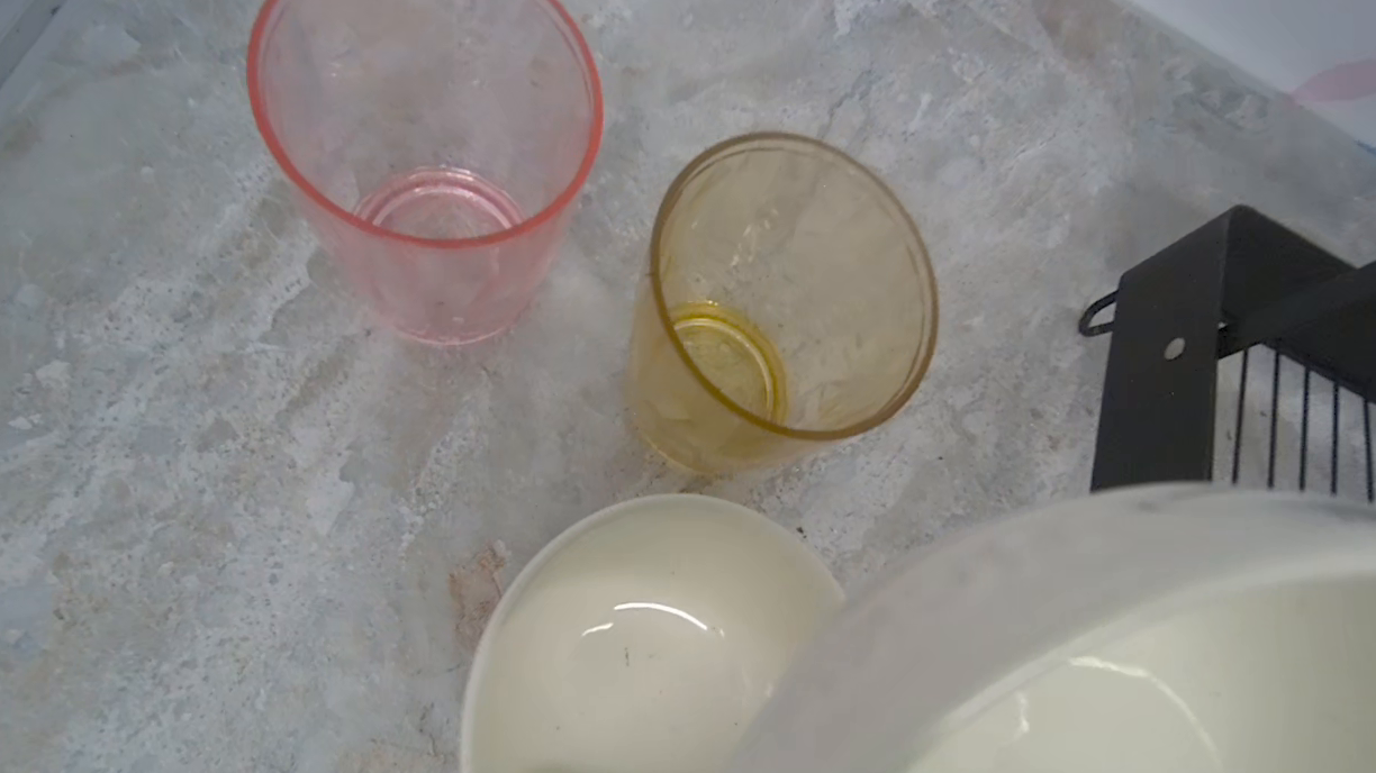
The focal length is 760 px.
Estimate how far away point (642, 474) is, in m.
0.27
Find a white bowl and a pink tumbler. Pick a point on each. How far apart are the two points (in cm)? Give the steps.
White bowl: pixel (650, 625), depth ≈ 26.0 cm
Pink tumbler: pixel (470, 152), depth ≈ 27.9 cm
Difference in the image plane ≈ 17.3 cm
Depth difference = 27.9 − 26.0 = 1.9 cm
Total distance = √(difference in the image plane² + depth difference²) = √(17.3² + 1.9²) = 17.4 cm
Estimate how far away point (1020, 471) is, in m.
0.32
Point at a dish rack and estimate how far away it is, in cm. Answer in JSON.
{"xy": [1279, 376], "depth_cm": 37.4}
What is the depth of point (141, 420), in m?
0.23
